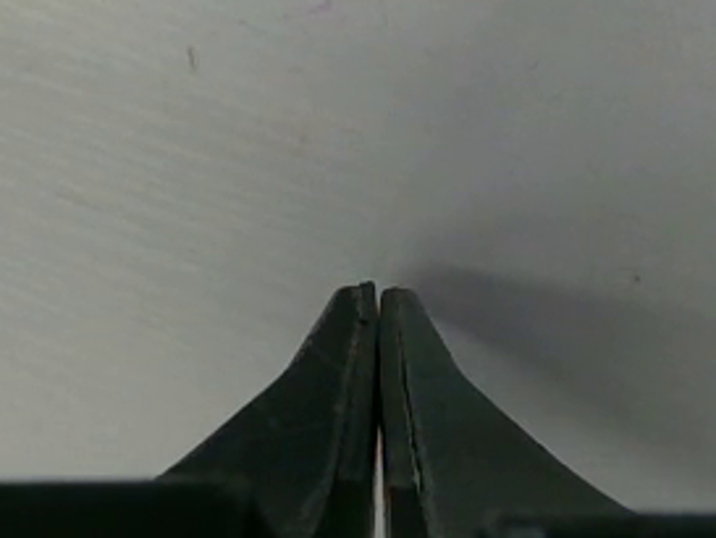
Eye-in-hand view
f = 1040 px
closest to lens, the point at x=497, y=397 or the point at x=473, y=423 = point at x=473, y=423
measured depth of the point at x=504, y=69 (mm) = 137
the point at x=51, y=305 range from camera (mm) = 184
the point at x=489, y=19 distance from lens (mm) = 135
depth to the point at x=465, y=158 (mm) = 146
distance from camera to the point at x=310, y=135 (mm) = 151
